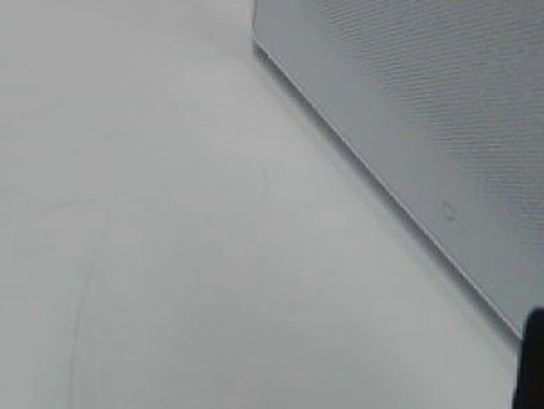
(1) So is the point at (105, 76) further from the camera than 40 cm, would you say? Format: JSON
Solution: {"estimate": true}
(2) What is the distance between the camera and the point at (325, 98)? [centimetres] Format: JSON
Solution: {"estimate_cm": 49.9}
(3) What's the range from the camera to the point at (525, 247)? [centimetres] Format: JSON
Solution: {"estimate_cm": 39.8}
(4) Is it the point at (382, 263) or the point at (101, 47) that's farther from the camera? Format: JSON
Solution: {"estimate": "point at (101, 47)"}
